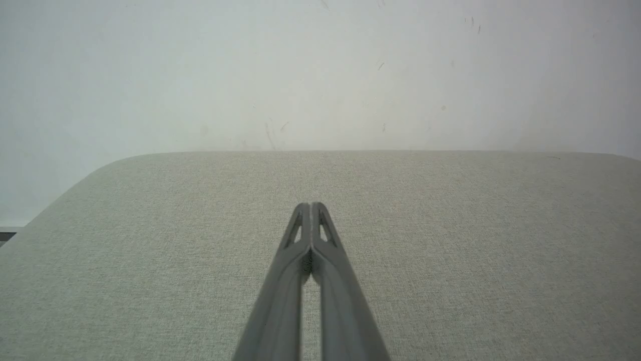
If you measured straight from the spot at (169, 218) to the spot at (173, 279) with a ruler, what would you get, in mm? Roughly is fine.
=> About 89 mm.
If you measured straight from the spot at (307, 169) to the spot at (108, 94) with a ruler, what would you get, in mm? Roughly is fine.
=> About 481 mm.
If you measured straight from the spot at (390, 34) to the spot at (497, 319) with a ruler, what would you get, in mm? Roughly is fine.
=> About 471 mm.
